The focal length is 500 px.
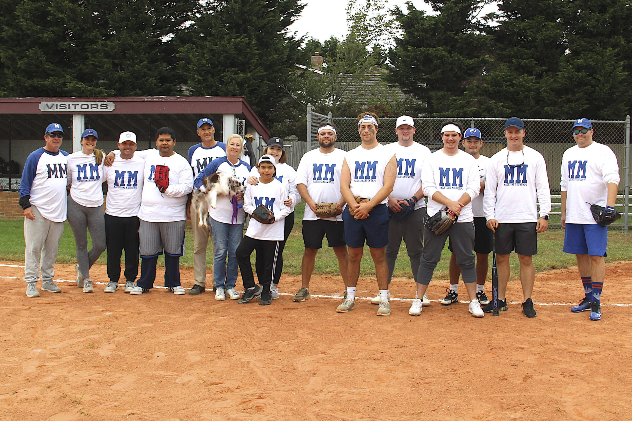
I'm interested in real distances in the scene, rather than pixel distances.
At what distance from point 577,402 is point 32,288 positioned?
587cm

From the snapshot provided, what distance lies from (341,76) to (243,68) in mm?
5139

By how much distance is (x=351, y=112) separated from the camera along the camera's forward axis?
24.0 m

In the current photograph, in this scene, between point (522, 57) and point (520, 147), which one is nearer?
point (520, 147)

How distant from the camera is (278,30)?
2373cm

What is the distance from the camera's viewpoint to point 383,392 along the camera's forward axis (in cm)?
347

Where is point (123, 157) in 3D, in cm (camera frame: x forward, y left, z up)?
(630, 240, 66)

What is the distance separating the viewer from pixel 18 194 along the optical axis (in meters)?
14.8

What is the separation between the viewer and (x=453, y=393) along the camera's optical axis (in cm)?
346

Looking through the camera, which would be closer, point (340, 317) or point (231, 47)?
point (340, 317)

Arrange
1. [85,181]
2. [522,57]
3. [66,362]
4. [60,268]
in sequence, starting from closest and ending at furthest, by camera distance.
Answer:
[66,362] → [85,181] → [60,268] → [522,57]

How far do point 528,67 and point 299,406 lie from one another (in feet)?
66.5

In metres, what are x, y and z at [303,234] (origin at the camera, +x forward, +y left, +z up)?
(5.95, 0.14, -0.28)

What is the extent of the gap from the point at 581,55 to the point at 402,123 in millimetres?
16983

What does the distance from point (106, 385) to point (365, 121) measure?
3.54m

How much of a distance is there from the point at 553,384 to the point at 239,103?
11.6 meters

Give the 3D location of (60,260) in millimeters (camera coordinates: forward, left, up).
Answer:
(8633, 4367, -858)

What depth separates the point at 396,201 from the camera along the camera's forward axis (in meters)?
5.47

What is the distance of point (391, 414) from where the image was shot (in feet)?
10.3

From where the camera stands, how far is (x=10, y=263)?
27.8ft

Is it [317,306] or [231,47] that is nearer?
[317,306]

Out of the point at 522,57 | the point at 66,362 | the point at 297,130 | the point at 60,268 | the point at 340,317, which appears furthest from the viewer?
the point at 297,130

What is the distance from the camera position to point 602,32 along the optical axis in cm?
1956
